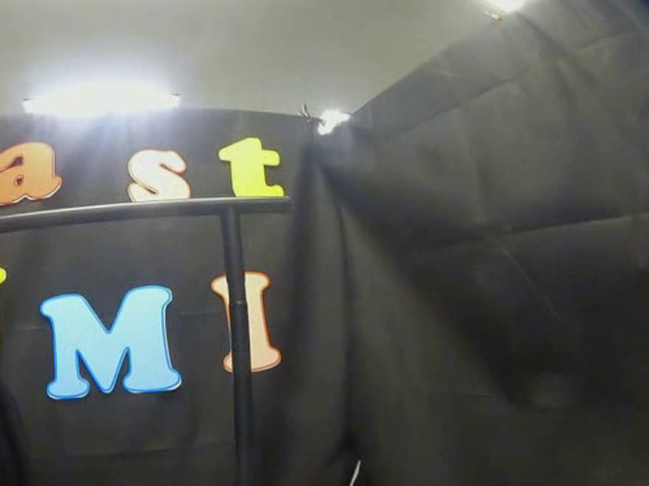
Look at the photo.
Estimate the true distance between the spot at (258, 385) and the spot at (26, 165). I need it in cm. 101.5 cm
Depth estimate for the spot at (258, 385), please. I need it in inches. 42.0 in
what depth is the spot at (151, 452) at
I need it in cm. 85.0 cm
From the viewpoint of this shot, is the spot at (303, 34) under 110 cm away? no
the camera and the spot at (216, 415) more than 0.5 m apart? yes
